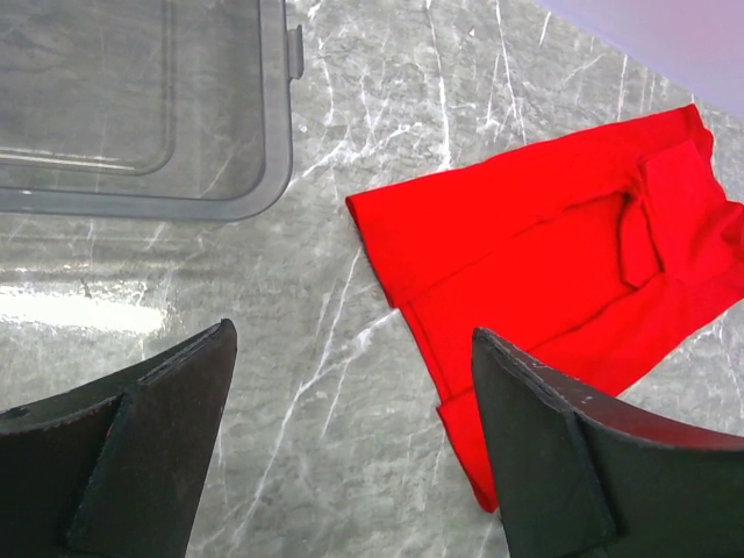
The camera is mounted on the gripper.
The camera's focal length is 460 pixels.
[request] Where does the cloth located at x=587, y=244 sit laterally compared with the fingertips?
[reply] right by 244 mm
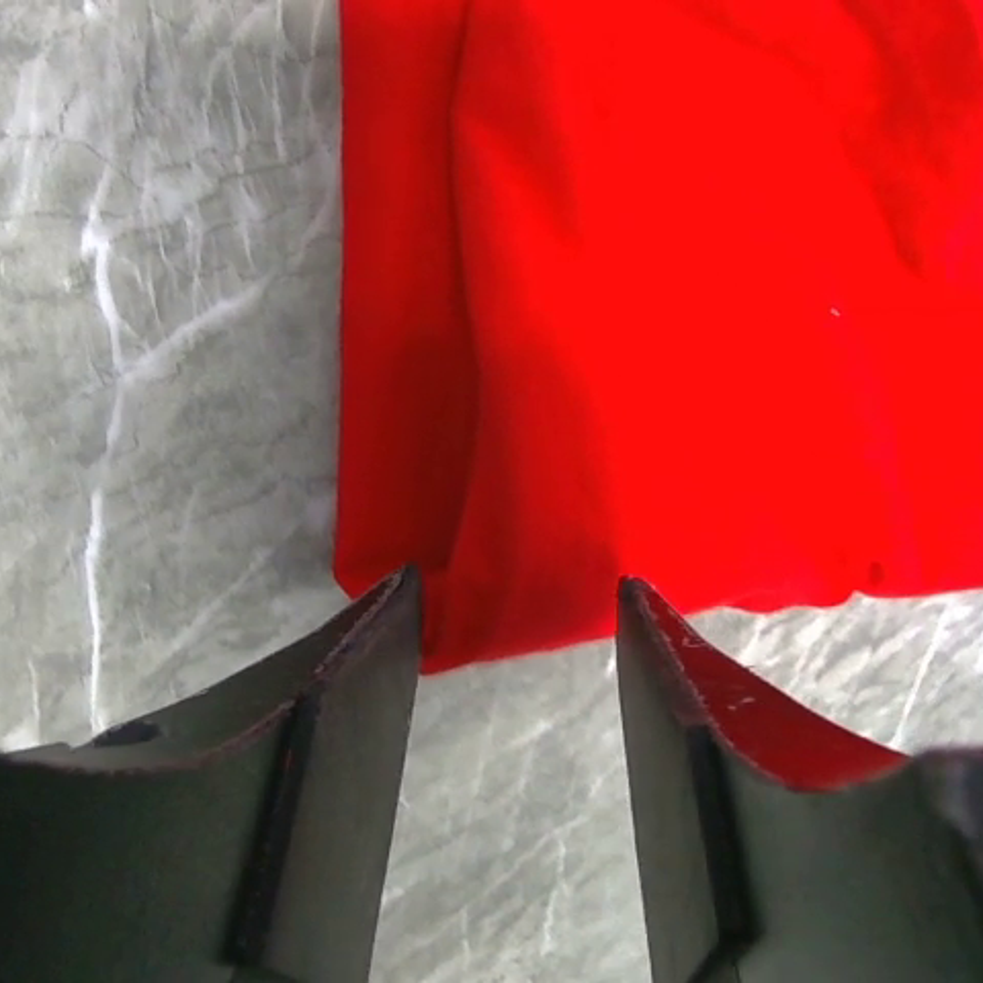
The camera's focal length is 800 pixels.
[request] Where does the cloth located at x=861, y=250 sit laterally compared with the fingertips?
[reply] right by 87 mm
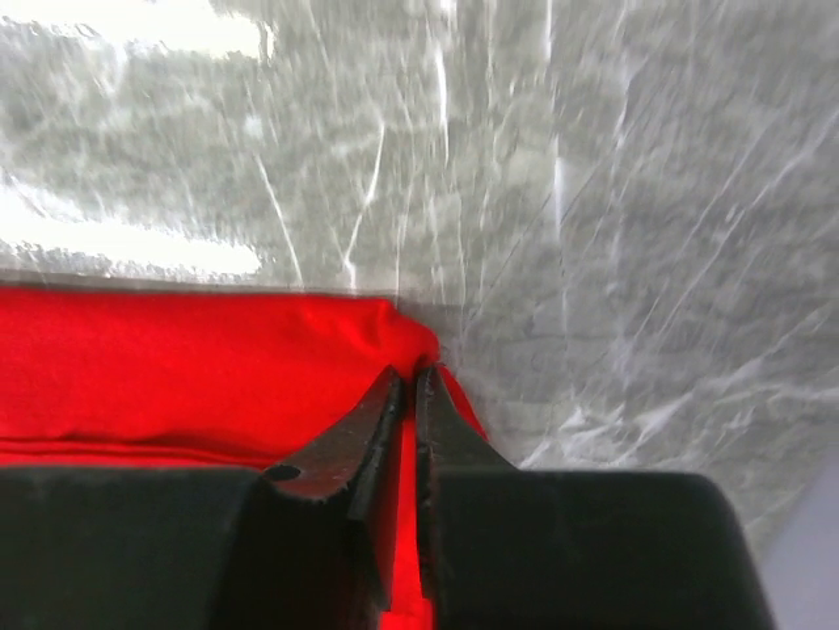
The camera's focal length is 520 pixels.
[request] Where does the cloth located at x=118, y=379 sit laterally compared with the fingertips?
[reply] left by 90 mm
